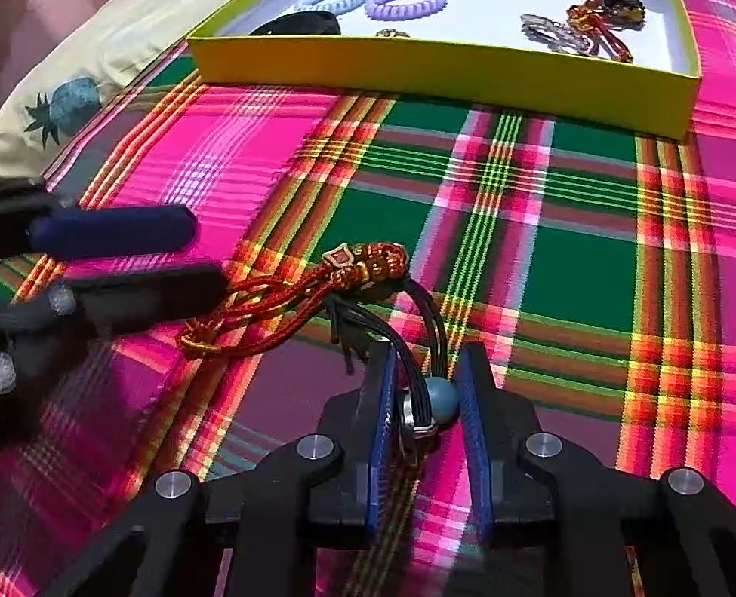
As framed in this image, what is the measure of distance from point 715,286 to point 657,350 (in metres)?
0.035

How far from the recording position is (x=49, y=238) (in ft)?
0.410

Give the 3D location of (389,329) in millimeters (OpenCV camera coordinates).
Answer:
(6, 9, 136)

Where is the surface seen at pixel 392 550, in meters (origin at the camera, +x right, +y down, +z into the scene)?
(0.005, 0.067, 0.110)

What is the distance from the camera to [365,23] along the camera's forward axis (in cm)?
25.6

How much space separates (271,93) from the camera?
23.5cm

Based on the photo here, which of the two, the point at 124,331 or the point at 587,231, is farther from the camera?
the point at 587,231

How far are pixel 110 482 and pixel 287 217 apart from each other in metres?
0.121

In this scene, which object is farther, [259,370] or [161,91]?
[161,91]

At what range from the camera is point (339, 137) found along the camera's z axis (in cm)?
19.9

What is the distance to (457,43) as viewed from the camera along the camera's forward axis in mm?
170

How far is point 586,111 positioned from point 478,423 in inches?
5.92

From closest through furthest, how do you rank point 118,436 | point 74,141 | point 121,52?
point 118,436 < point 74,141 < point 121,52

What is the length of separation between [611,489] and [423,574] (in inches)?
2.43

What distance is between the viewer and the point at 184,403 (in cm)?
14.5

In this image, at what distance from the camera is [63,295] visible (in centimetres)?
9.5

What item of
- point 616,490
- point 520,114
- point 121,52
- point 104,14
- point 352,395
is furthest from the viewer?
point 104,14

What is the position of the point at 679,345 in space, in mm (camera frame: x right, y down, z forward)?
(94, 17, 119)

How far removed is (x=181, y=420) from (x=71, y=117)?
0.619 metres

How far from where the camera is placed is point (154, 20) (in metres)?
0.534

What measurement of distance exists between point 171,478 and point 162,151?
201 millimetres

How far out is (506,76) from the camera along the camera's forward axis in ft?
0.572

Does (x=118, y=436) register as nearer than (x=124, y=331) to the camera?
No
